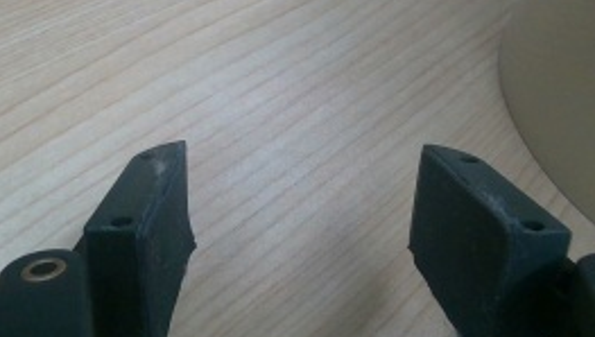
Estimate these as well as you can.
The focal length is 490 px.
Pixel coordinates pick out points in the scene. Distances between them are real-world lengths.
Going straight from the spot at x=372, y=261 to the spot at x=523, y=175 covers 55 mm.
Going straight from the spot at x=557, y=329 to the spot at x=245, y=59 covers 111 mm.
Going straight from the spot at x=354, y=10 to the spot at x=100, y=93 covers 90 mm.
